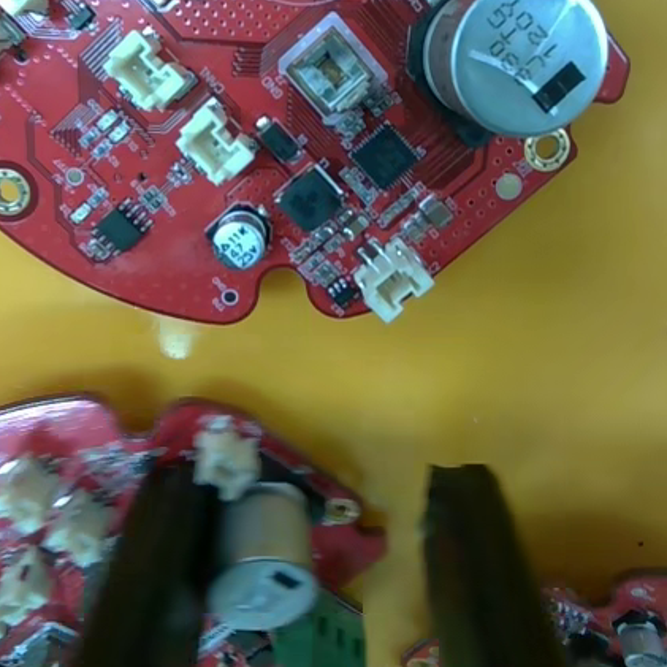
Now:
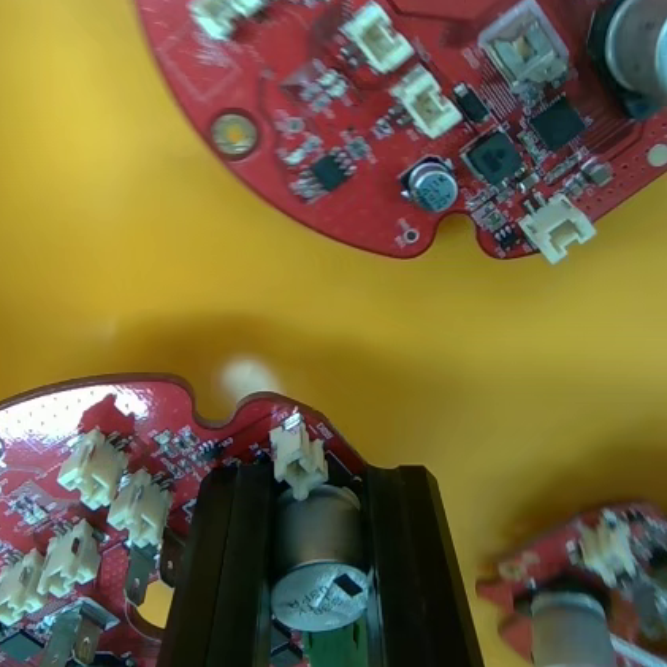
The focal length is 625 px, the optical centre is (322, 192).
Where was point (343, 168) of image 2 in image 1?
[138, 224]
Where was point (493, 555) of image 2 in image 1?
[405, 646]
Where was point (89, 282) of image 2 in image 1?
out of view
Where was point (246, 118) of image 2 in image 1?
[18, 172]
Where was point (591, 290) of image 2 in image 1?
[466, 343]
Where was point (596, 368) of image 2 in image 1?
[485, 430]
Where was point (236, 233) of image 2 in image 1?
[58, 301]
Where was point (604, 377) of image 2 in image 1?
[496, 440]
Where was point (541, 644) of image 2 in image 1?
out of view
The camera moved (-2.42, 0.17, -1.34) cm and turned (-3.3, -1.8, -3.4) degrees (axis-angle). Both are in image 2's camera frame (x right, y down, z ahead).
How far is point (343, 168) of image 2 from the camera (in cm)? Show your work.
In image 1: (138, 224)
Lens distortion: small
Without the rotation = (138, 224) rotated by (3.3, 1.8, 3.4) degrees = (159, 178)
Parallax in x = 159 − 343 = -184 px
Pixels from centre = 159 − 322 = -163 px
Depth = (focal length × move right − pixels from centre × move ahead) ÷ parallax = (625 × (-2.42) − (-163) × (-1.34)) ÷ (-184) = (-1512.5 − 218.42) ÷ (-184) = -1730.92 ÷ (-184) = 9.4 cm
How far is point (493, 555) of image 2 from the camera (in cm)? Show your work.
In image 1: (405, 646)
Lens distortion: too large to triangulate
Depth by eye ≈ 14.0 cm
